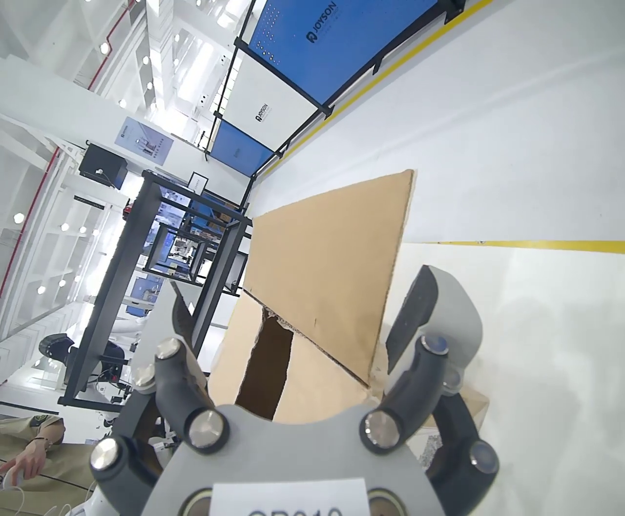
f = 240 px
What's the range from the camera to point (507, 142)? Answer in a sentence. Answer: The depth of point (507, 142) is 840 mm.
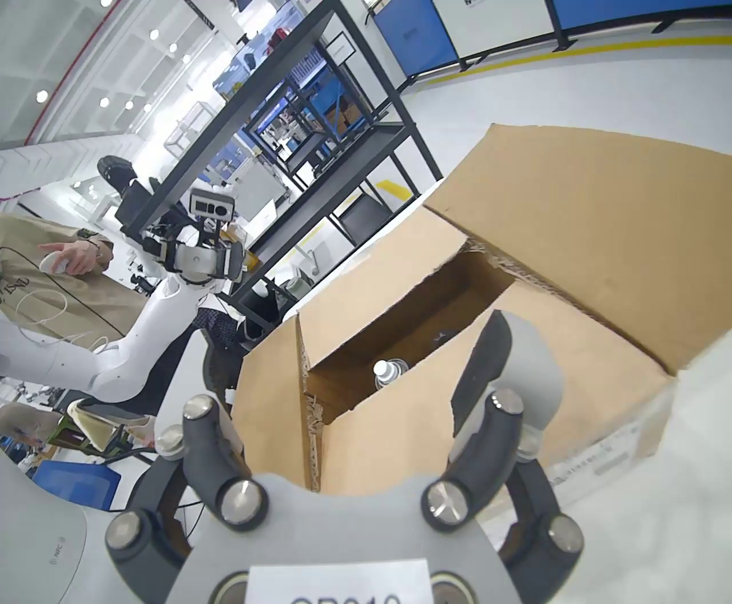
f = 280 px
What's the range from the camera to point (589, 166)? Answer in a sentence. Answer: The depth of point (589, 166) is 188 mm.
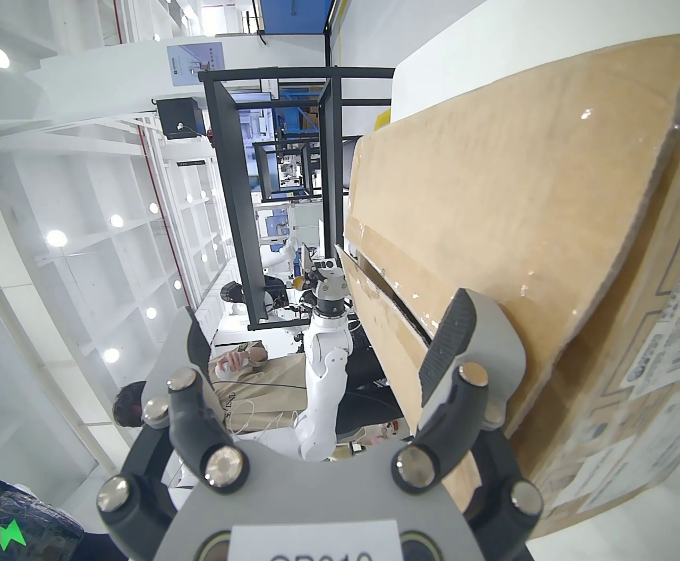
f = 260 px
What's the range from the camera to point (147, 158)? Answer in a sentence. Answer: The depth of point (147, 158) is 4267 mm.
